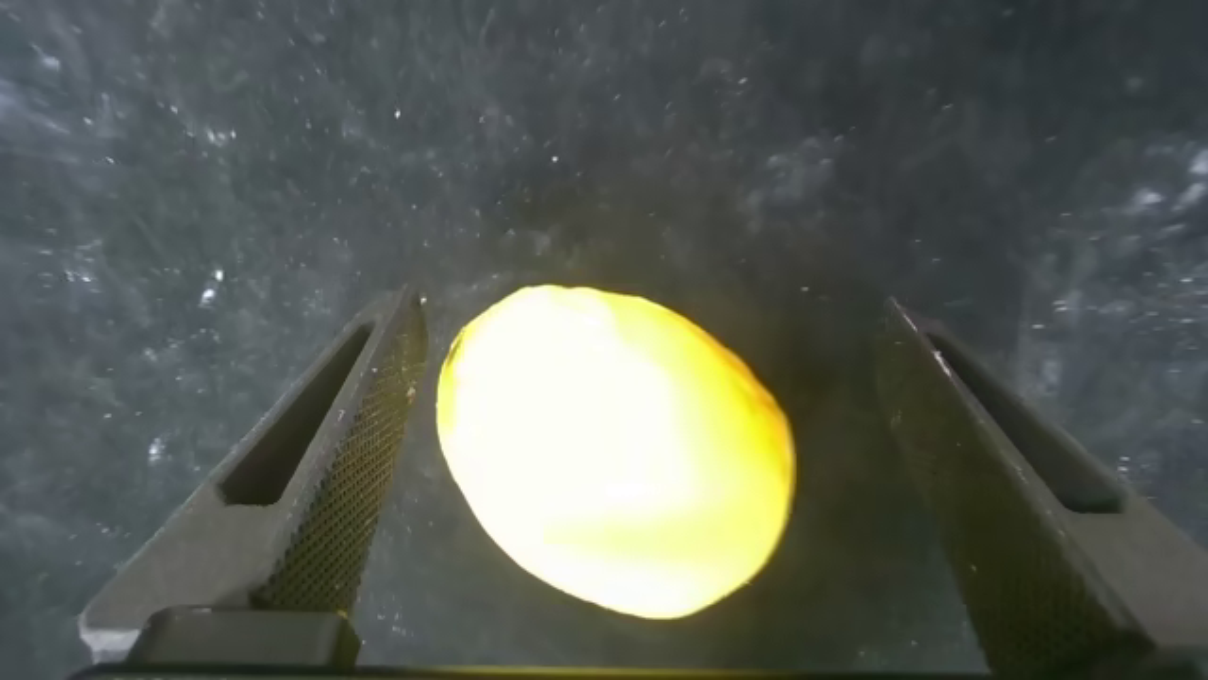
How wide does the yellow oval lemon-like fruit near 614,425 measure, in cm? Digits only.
7.5
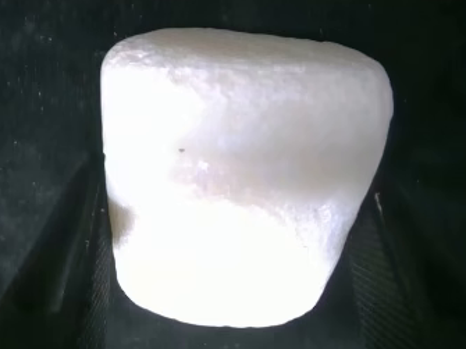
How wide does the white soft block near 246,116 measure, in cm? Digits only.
6.3
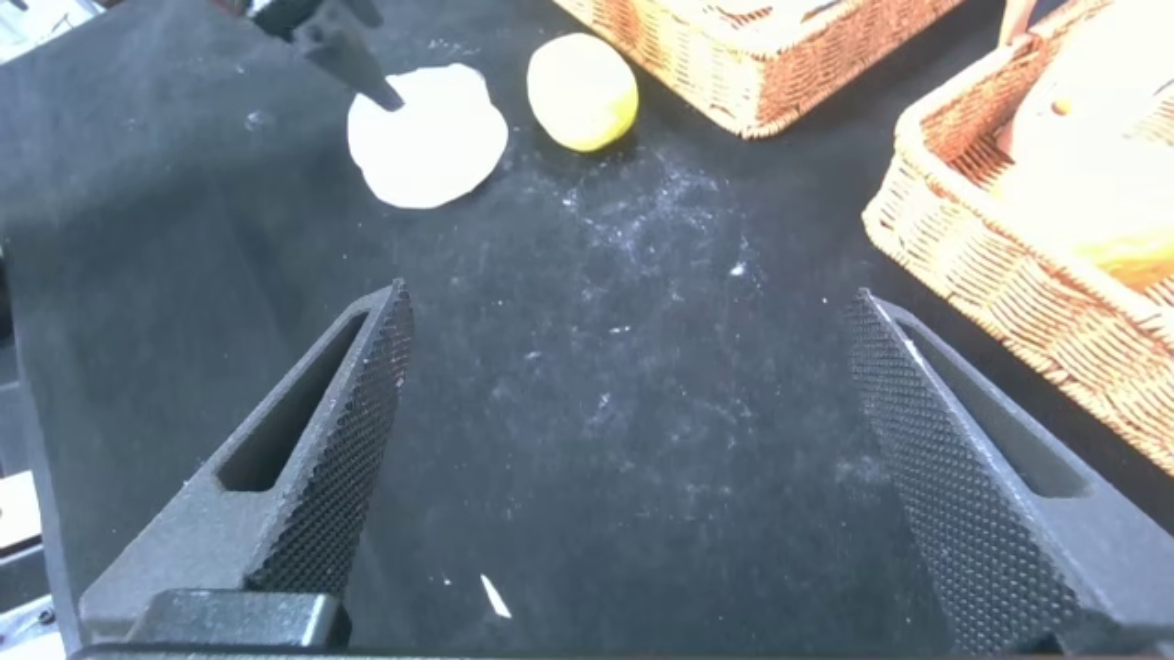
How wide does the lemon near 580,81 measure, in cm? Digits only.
6.5
